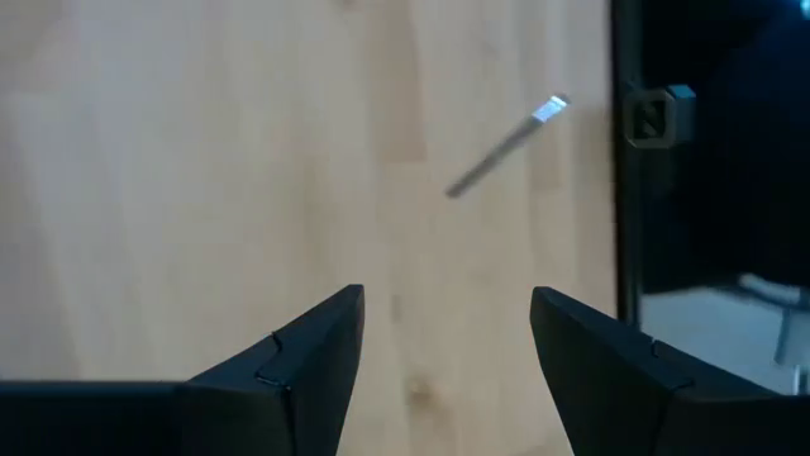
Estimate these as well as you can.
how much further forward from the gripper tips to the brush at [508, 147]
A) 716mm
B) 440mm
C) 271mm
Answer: C) 271mm
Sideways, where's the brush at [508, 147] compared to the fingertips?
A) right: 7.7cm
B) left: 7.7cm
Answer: A) right: 7.7cm
